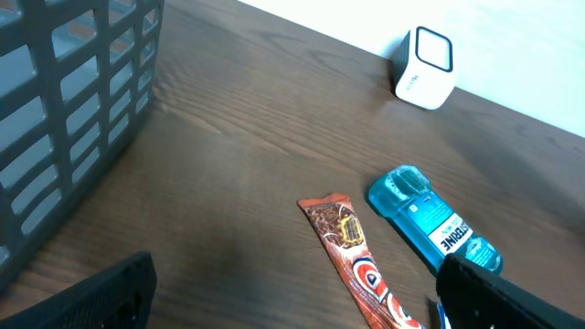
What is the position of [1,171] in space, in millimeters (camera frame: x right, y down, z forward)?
(-116, 2, 116)

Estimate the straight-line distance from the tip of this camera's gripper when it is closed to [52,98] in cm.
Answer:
12.2

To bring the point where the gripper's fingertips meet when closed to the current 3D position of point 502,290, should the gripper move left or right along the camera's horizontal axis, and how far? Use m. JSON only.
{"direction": "right", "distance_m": 0.050}

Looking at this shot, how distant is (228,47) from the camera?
1.374ft

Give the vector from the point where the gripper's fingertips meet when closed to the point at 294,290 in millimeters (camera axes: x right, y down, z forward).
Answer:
(1, 63, 135)

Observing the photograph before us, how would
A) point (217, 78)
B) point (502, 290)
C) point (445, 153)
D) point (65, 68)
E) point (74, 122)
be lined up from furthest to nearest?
1. point (445, 153)
2. point (217, 78)
3. point (74, 122)
4. point (65, 68)
5. point (502, 290)

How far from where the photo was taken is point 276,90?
15.38 inches

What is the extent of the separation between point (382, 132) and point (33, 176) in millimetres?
372

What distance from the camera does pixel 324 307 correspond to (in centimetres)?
23.0

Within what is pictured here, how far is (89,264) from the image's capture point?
194 mm

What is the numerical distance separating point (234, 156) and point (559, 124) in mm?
781

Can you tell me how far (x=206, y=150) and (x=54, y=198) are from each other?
5.32 inches

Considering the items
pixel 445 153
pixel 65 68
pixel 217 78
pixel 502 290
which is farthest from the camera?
pixel 445 153

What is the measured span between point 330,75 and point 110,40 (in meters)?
0.362

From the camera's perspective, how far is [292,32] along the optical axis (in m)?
0.520

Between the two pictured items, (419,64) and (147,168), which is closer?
(147,168)

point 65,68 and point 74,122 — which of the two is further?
point 74,122

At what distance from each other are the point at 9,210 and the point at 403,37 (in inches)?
23.95

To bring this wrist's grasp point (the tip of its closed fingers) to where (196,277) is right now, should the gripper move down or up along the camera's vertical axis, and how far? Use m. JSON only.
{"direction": "down", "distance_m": 0.047}

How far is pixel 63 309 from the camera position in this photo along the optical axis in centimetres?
6.2

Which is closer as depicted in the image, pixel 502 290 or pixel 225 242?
pixel 502 290

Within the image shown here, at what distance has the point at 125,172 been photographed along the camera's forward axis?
0.244 m

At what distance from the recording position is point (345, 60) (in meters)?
0.517

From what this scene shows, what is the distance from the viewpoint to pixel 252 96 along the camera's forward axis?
366mm

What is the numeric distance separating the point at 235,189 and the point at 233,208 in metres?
0.020

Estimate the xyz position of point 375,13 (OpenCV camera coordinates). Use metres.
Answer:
(0.147, -0.278, 0.538)

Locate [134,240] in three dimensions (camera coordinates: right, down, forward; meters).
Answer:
(-0.115, 0.055, 0.213)
